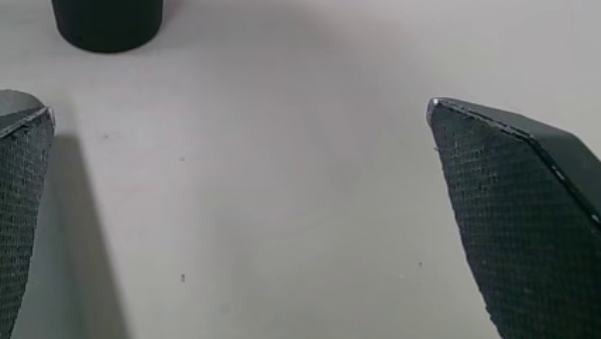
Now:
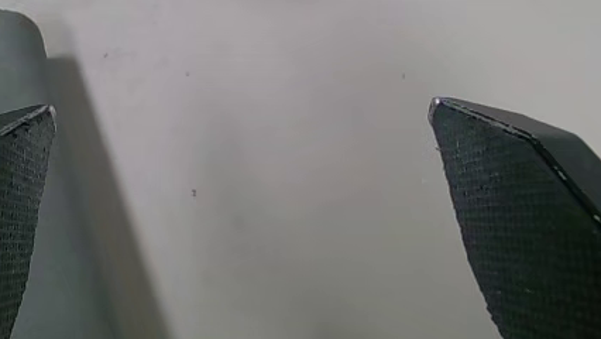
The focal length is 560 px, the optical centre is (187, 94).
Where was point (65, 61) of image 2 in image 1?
[67, 139]
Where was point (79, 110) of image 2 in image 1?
[79, 188]
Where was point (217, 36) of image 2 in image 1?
[213, 121]
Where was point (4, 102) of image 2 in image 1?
hidden
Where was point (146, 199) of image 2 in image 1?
[138, 280]
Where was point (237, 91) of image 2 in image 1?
[230, 176]
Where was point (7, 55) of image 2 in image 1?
hidden
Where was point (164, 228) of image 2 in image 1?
[154, 310]
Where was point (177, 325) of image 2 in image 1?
out of view
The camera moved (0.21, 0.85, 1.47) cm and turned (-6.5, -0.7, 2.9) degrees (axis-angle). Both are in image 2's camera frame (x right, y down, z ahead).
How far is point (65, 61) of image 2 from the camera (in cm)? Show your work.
Match in image 1: (67, 139)
Lens distortion: small
Without the rotation = (67, 139) rotated by (6.5, 0.7, -2.9) degrees = (75, 81)
Parallax in y = 81 - 61 = 20 px
Pixels from centre = 81 - 94 = -13 px
Depth = (focal length * move down - pixels from centre * move ahead) / parallax = (560 * 0.85 - (-13) * 1.47) / 20 = (476 - (-19.11)) / 20 = 495.11 / 20 = 24.8 cm
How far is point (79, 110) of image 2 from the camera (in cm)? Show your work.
Match in image 1: (79, 188)
Lens distortion: small
Without the rotation = (79, 188) rotated by (6.5, 0.7, -2.9) degrees = (91, 129)
Parallax in y = 129 - 110 = 19 px
Pixels from centre = 129 - 94 = 35 px
Depth = (focal length * move down - pixels from centre * move ahead) / parallax = (560 * 0.85 - 35 * 1.47) / 19 = (476 - 51.45) / 19 = 424.55 / 19 = 22.3 cm
